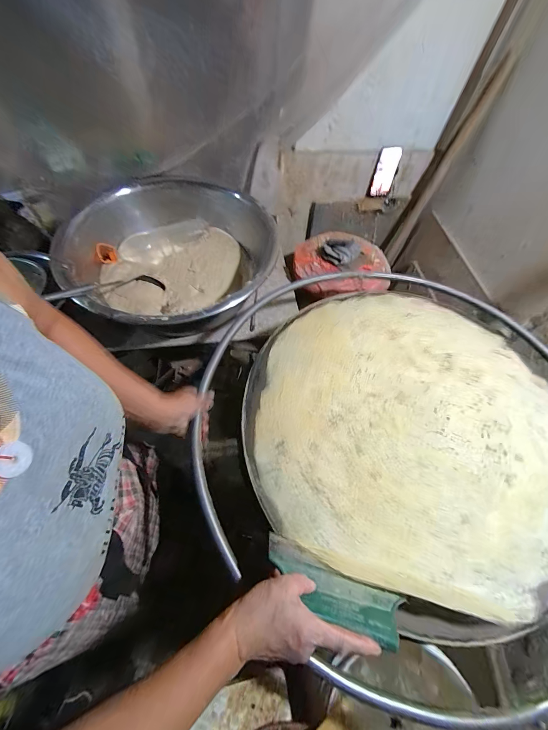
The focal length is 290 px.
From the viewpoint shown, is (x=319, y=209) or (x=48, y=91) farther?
(x=319, y=209)

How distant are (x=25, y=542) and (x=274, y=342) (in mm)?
488

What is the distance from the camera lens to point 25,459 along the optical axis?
0.700 feet

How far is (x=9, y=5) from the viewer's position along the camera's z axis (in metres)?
0.664

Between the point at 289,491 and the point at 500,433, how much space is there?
41.7 centimetres

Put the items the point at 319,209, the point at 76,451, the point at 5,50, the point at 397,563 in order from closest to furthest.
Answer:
1. the point at 76,451
2. the point at 397,563
3. the point at 5,50
4. the point at 319,209

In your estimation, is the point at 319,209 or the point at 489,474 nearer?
the point at 489,474

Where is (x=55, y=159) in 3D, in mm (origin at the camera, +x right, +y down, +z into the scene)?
(-686, -646, 909)

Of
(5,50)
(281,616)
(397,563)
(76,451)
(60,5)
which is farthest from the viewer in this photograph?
(5,50)

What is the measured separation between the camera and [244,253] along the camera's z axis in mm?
1007

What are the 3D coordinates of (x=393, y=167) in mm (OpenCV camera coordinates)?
(424, -699, 1024)

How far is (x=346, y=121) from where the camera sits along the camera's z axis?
91.1cm

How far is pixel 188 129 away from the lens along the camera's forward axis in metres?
0.846

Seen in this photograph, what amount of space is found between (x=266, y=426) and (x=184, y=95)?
0.914m

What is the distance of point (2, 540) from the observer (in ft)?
0.620

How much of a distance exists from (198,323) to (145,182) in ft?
1.736

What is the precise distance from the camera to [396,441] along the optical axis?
0.530 metres

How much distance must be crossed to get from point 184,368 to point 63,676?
819mm

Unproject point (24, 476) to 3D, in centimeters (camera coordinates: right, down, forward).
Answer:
(-18.2, 8.1, 21.1)

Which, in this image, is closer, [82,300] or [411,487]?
[411,487]

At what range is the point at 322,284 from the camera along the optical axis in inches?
36.05

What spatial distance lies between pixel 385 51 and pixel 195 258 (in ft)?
2.545

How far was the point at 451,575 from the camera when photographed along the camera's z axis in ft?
1.429
